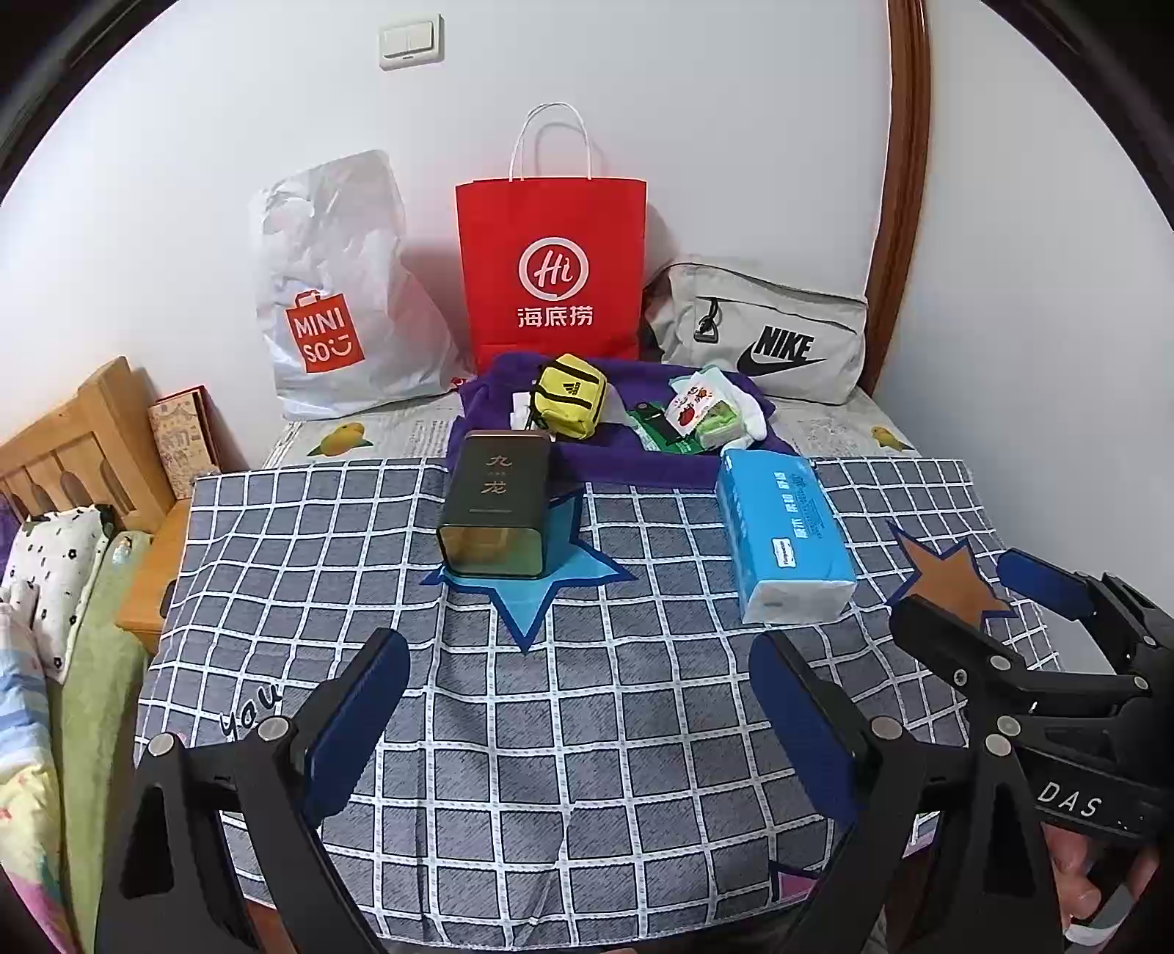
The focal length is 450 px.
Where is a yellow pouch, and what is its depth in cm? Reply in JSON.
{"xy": [569, 392], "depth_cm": 45.9}
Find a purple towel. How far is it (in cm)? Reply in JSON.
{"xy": [613, 455], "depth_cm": 42.1}
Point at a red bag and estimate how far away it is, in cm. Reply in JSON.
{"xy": [552, 253], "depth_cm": 48.2}
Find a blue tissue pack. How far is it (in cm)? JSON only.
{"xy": [792, 564], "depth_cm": 30.0}
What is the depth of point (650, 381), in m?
0.570
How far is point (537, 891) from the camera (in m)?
0.189
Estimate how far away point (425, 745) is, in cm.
24.7
